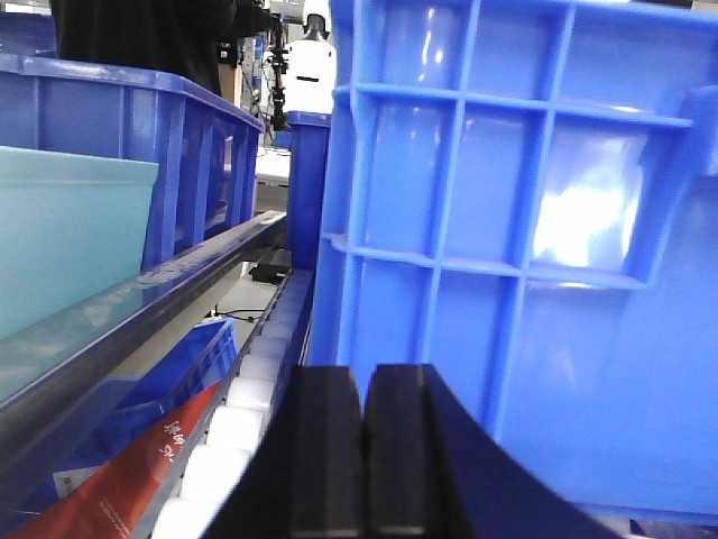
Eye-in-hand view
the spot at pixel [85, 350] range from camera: 276 millimetres
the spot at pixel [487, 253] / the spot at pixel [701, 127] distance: 82 millimetres
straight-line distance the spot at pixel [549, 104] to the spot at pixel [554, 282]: 64 millimetres
